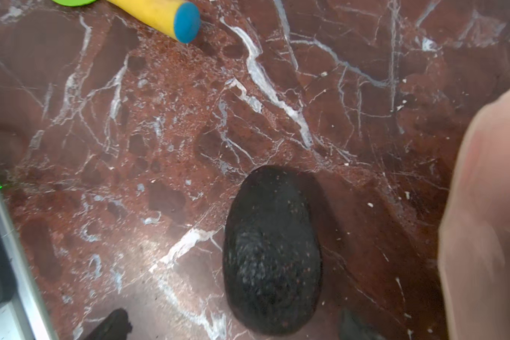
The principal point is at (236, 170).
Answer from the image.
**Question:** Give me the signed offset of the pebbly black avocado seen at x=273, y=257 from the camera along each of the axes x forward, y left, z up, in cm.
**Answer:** (12.5, -2.1, -3.7)

